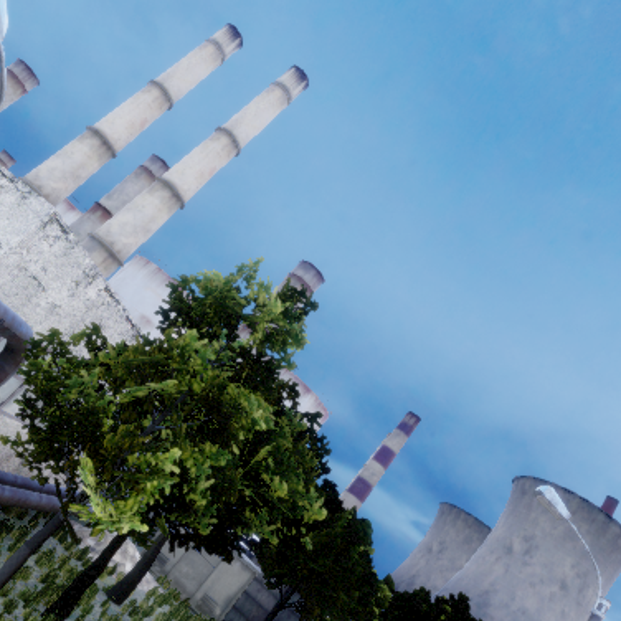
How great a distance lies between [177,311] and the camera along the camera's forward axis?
1190cm

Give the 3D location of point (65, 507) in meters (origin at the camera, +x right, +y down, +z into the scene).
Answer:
(-4.58, 3.74, 9.75)

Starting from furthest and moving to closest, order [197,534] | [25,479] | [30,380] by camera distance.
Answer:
1. [25,479]
2. [197,534]
3. [30,380]

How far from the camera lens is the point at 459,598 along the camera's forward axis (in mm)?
30189

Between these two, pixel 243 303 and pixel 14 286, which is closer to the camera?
pixel 243 303

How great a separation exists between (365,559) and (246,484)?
2262 centimetres

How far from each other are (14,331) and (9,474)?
27.5 feet

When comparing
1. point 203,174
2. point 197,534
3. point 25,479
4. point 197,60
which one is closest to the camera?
point 197,534

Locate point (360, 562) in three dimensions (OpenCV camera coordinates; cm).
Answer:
(256, 1281, 2579)

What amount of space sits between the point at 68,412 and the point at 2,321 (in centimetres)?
281

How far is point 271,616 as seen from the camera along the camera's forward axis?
82.8 ft

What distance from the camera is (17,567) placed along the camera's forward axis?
402 inches

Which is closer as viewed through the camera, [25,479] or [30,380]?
[30,380]

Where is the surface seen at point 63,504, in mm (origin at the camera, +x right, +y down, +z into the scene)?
(-4570, 3642, 9666)

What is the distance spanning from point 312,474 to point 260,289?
418 inches

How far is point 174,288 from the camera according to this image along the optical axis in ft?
40.1

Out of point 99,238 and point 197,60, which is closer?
point 99,238

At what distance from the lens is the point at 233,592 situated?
26.2 m

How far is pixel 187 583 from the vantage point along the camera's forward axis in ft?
86.5

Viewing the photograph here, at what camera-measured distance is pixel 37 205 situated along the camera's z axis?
46.4 feet

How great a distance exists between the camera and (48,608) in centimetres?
1373

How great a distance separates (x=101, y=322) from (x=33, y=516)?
843cm

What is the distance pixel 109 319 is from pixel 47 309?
318cm
